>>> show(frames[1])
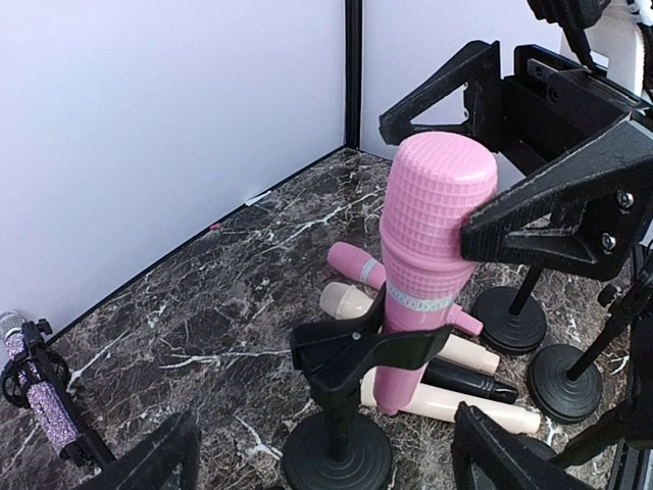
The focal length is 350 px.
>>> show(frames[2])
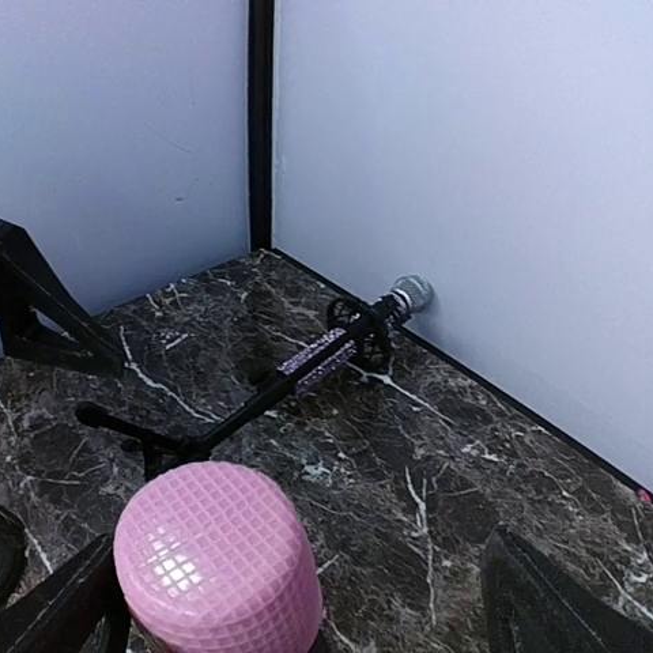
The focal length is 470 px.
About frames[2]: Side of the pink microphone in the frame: left.
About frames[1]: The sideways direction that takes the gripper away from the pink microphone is left.
